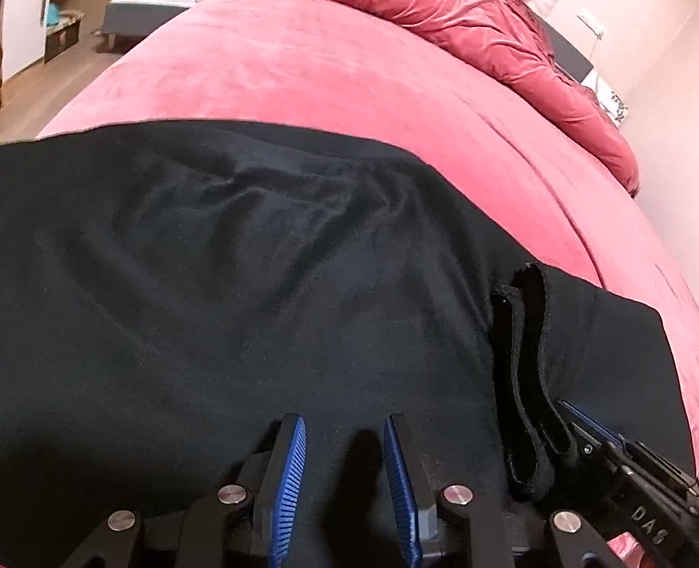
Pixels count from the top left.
How much distance separates the camera from the point at (x=325, y=420)? Answer in m. Roughly is fine. Just the number.
0.13
what's the real distance the point at (x=325, y=420) to the point at (x=488, y=162)
Answer in m. Roughly is fine. Just the number.
0.39
I want to know how far the point at (x=596, y=125) is from the camera. Answer in m. Roughly is fine. Just the number.
1.15
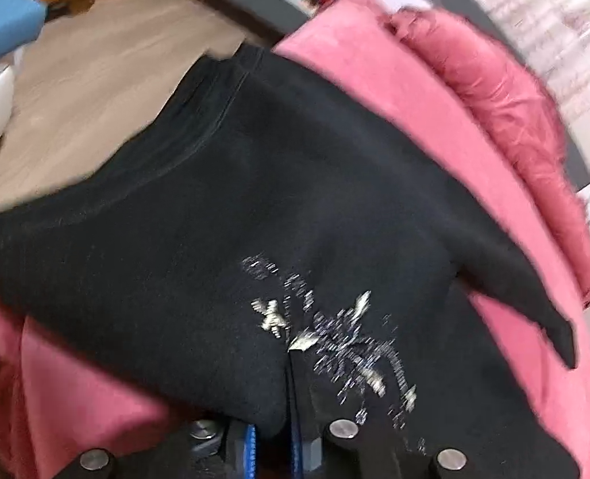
How much distance separates the camera from the point at (x=147, y=10)? Answer in m. Roughly is fine. Just the number.
1.16
what's the real distance the point at (x=147, y=10) to the point at (x=93, y=143)
Answer in m. Roughly is fine. Just the number.
0.86
I want to know how far the point at (x=529, y=195) is from the camera. Answer in m. Roughly is fine. Just the number.
1.14
